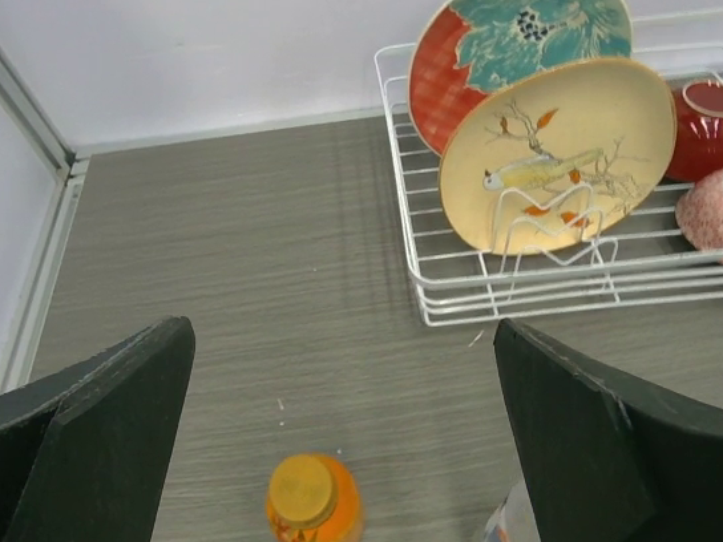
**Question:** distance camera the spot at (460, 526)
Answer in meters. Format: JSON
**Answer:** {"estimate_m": 0.39}

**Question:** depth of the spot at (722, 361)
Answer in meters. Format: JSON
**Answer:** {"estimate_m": 0.45}

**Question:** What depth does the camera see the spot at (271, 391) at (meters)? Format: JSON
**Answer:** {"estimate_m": 0.46}

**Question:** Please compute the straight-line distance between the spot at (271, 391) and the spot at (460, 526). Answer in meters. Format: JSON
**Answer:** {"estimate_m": 0.19}

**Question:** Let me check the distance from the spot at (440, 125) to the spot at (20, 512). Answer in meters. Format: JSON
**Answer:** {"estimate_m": 0.52}

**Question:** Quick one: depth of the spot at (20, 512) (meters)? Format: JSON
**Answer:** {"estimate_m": 0.08}

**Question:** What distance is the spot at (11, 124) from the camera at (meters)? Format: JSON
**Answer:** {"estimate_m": 0.61}

